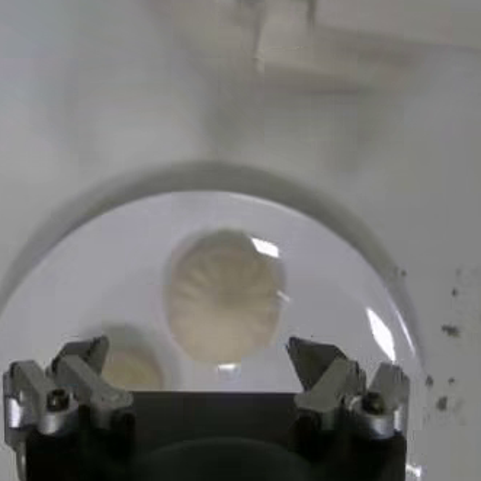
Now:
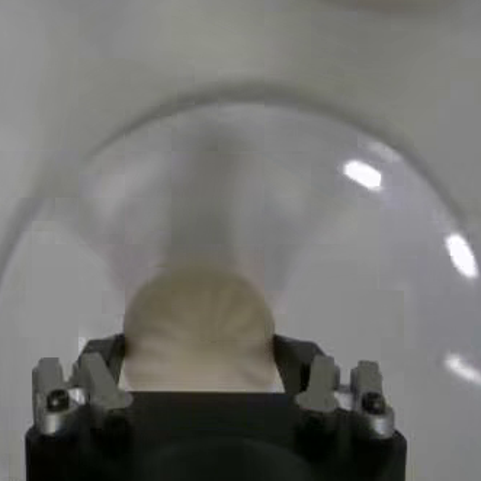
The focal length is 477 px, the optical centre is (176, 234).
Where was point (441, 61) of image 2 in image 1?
[379, 136]
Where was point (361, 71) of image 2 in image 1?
[304, 149]
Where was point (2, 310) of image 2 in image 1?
out of view
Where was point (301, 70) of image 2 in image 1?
[249, 151]
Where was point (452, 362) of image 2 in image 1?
hidden
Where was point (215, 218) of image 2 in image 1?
[172, 285]
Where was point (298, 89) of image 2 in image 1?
[246, 168]
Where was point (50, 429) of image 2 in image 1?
on the gripper
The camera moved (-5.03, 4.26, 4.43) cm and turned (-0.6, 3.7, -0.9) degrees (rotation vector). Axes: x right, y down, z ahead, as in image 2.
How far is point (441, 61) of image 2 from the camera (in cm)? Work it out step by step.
Same point in image 1: (379, 136)
Lens distortion: small
With the camera's turn undone = (379, 136) rotated by (0.6, -3.7, 0.9) degrees = (345, 136)
Disparity in x = 345 − 441 = -96 px
Pixels from centre = 345 − 176 = 169 px
Depth = (focal length × move right − pixels from centre × move ahead) / disparity = (477 × (-5.03) − 169 × 4.43) / (-96) = (-2399.31 − 748.67) / (-96) = -3147.98 / (-96) = 32.8 cm
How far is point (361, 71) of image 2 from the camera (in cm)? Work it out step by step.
Same point in image 1: (304, 149)
Lens distortion: small
With the camera's turn undone = (304, 149) rotated by (0.6, -3.7, 0.9) degrees = (273, 147)
Disparity in x = 273 − 361 = -88 px
Pixels from centre = 273 − 176 = 97 px
Depth = (focal length × move right − pixels from centre × move ahead) / disparity = (477 × (-5.03) − 97 × 4.43) / (-88) = (-2399.31 − 429.71) / (-88) = -2829.02 / (-88) = 32.1 cm
